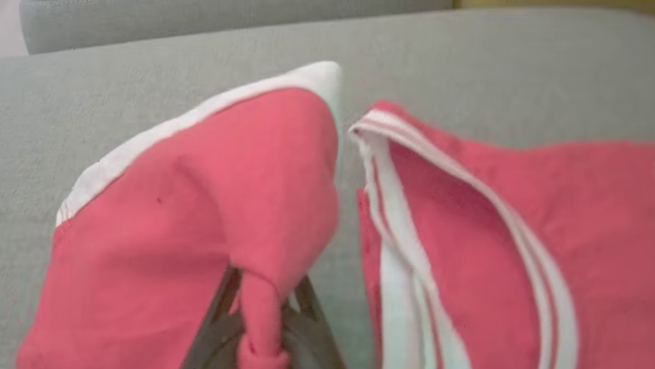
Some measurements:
* **viewer distance to point 624,368 (m):** 0.161
* **point 548,282 → point 182,198 length (m):** 0.152
* **farther from lens, point 182,198 or point 283,289:** point 182,198
* **depth order point 375,82 vs the lettered jersey at 558,296 - farther:** point 375,82
* **depth reading for point 548,282 (m):** 0.179
